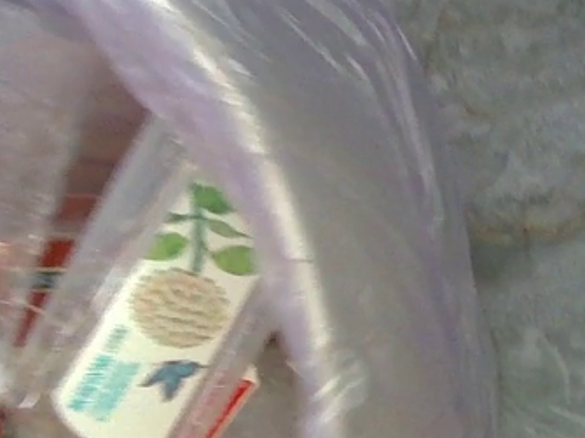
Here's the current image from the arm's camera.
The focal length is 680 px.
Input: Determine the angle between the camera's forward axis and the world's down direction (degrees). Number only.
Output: 27
